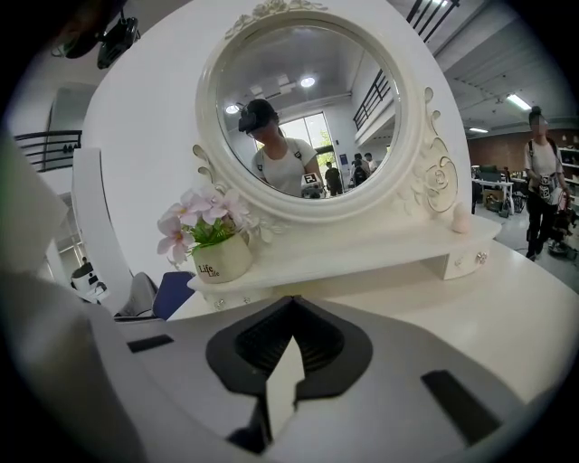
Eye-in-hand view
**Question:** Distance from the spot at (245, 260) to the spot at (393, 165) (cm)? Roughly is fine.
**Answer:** 37 centimeters

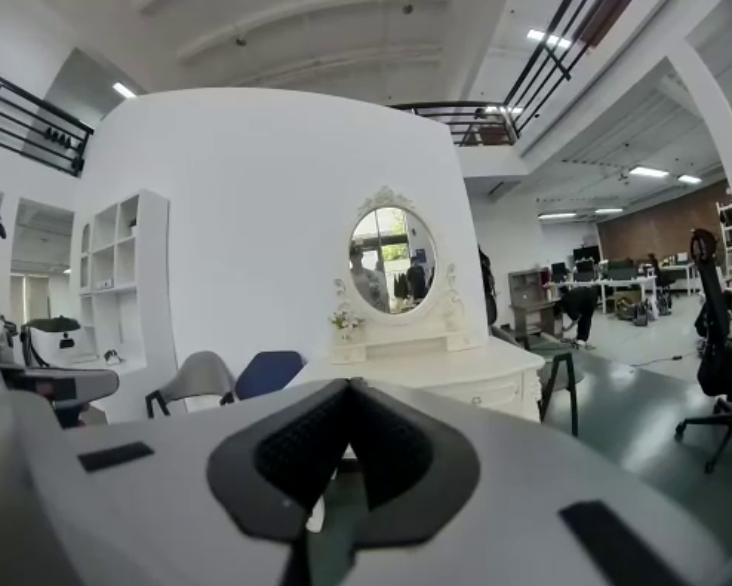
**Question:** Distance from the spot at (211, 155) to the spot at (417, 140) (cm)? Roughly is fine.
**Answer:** 138 centimeters

